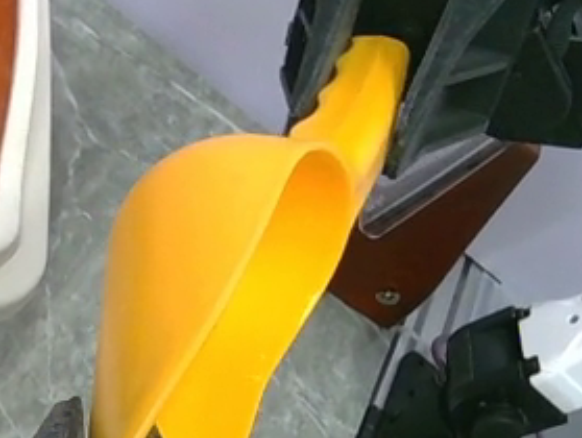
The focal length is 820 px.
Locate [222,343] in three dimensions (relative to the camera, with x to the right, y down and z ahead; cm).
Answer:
(-1.5, 2.7, 17.7)

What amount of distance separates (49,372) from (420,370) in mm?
340

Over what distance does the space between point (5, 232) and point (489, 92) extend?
9.75 inches

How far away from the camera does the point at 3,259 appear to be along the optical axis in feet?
1.365

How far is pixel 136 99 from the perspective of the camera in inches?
30.14

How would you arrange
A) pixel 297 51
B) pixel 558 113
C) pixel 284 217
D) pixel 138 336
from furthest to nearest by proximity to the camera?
pixel 558 113 → pixel 297 51 → pixel 284 217 → pixel 138 336

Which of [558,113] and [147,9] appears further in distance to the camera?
[147,9]

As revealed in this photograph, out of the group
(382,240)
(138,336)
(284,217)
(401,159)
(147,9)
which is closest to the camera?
(138,336)

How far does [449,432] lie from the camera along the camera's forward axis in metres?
0.630

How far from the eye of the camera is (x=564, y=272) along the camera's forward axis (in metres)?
0.895

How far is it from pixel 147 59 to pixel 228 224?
2.288 ft

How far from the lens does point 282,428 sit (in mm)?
618

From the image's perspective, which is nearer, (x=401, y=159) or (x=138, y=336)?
(x=138, y=336)

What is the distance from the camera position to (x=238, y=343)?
18.0 centimetres

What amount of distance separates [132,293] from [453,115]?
0.184 metres

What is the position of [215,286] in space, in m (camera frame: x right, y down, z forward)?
(-0.012, 0.011, 0.132)

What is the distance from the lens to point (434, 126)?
28.3 cm

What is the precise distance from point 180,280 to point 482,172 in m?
0.559

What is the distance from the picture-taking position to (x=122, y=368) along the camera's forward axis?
0.124 m

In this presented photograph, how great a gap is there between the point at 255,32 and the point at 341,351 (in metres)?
0.340

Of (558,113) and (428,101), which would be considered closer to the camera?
(428,101)

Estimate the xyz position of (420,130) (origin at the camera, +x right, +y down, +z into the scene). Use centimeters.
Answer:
(3.7, -2.5, 25.8)

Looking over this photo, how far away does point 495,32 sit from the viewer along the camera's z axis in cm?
29.7
